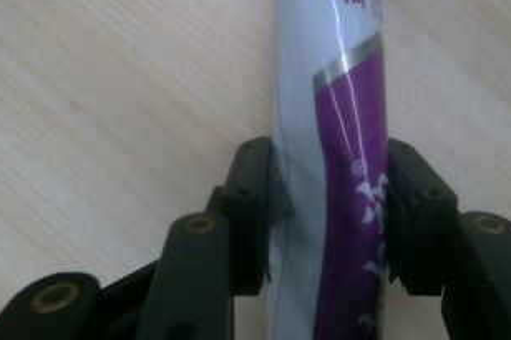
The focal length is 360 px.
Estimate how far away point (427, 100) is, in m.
0.116
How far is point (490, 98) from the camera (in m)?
0.117
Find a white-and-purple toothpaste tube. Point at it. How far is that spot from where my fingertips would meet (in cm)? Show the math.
Where the fingertips would meet: at (316, 168), depth ≈ 11.2 cm
White-and-purple toothpaste tube: at (329, 135), depth ≈ 7.6 cm
Ahead = object depth - fingertip depth = 7.6 - 11.2 = -3.6 cm
Right of the fingertips ≈ 0.0 cm
Down from the fingertips ≈ -1.0 cm
Total distance = sqrt(ahead^2 + right^2 + down^2) = sqrt((-3.6)^2 + 0.0^2 + (-1.0)^2) = 3.7 cm
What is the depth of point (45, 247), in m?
0.114
